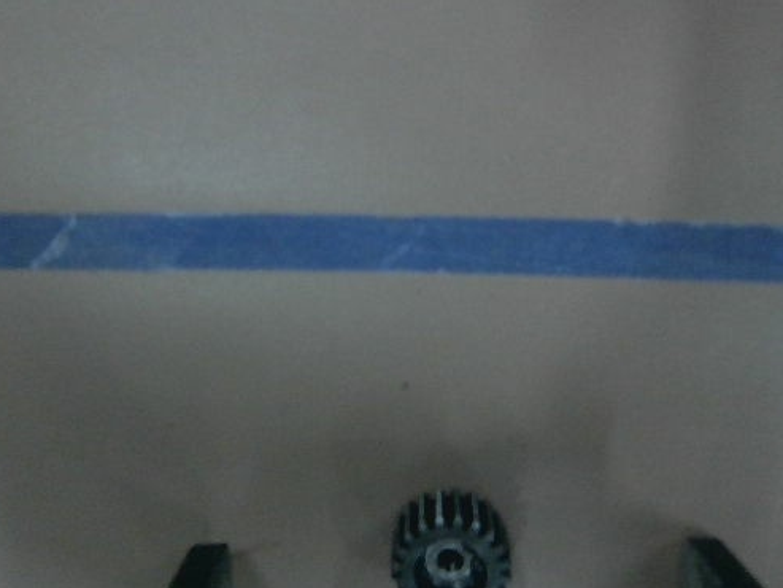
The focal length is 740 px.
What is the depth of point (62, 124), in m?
0.13
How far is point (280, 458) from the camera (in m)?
0.14
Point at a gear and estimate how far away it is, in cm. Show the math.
Pixel: (450, 544)
Opposite edges: (393, 562), (506, 549)
Size in the image = sqrt((506 - 393)**2 + (562 - 549)**2) = 114 px
Physical size ~ 2.1 cm
Distance from the camera = focal length * physical size / size in the image = 740 * 2.1 / 114 = 13.6 cm
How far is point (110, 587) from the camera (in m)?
0.15
